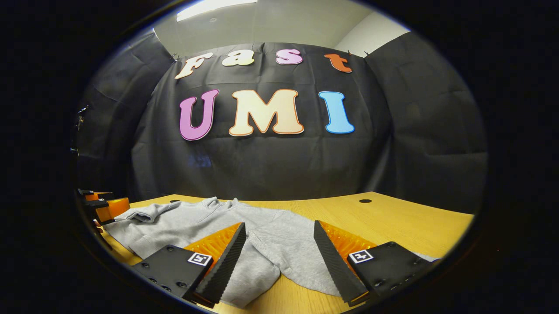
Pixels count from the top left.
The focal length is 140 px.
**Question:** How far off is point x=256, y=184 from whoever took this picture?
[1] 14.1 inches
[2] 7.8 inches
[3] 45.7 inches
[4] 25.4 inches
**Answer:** 4

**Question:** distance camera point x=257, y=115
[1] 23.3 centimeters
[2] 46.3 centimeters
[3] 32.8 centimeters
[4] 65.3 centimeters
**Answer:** 4

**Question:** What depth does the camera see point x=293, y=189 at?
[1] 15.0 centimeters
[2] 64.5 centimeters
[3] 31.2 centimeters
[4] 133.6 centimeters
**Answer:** 2

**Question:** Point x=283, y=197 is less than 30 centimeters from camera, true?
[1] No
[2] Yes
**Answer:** 1

